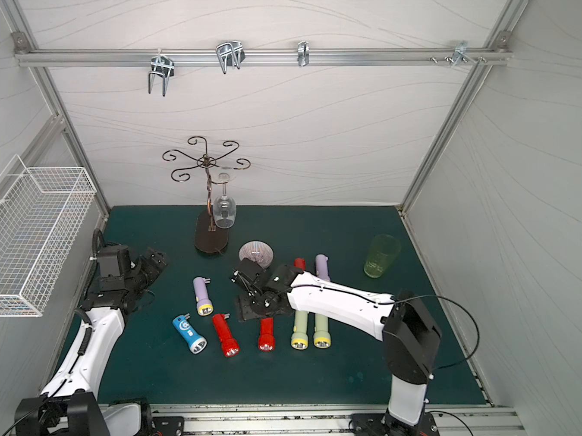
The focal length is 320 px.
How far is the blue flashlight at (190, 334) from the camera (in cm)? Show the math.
True size ≈ 12.2 cm
Endpoints: (178, 315), (201, 352)
Size in pixels = √((201 - 178)² + (352 - 315)²) = 44 px
Depth = focal length · true size / size in pixels = 320 · 12.2 / 44 = 88.7 cm
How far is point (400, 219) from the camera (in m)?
1.226
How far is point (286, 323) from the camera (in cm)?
92.3
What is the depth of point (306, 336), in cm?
88.3
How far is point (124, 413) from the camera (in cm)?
58.6
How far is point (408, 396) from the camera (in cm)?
57.7
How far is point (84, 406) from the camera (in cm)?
40.1
